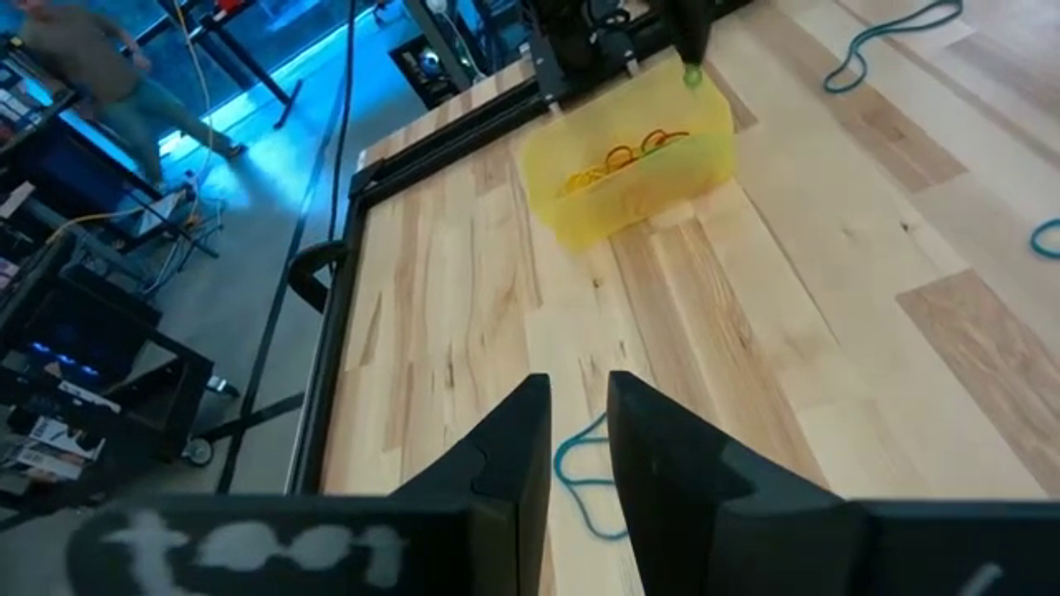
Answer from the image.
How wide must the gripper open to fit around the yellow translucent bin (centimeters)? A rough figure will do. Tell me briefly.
The width of the yellow translucent bin is 19 cm.
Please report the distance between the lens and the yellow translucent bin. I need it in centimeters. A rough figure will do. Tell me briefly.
The yellow translucent bin appears at a camera distance of 54 cm.
